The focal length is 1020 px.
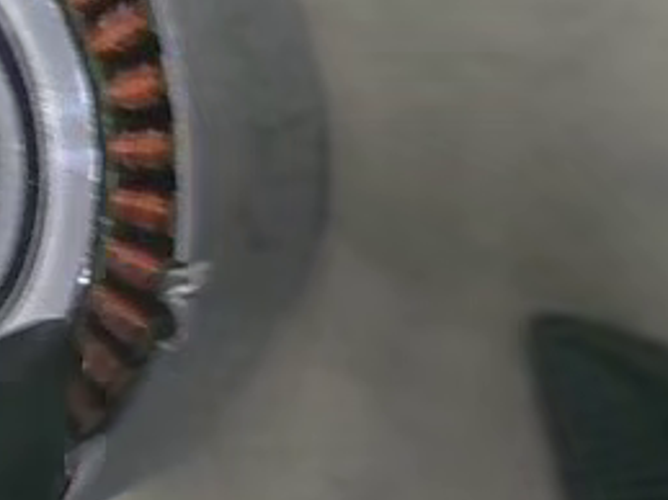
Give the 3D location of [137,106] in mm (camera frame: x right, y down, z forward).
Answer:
(-19, -14, 99)

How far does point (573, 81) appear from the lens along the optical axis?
0.10m

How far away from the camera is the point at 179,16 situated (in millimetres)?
90

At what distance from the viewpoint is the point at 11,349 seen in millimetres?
96

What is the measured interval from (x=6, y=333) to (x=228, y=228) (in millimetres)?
27

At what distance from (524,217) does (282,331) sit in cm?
3.0

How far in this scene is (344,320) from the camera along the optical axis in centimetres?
11.1

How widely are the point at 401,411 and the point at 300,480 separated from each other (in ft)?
0.05

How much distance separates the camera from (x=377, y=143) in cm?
10.6

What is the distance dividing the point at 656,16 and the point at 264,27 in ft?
0.12

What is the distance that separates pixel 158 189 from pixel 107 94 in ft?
0.04

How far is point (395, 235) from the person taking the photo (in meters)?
0.11

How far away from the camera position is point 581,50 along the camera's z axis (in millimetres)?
96

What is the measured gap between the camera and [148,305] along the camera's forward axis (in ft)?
0.33

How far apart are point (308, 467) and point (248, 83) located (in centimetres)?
4.5

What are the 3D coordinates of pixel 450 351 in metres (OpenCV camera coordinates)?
(0.011, 0.010, 0.106)

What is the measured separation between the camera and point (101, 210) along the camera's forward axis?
102 mm

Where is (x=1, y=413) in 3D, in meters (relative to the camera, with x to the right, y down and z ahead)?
(-0.029, 0.014, 0.085)
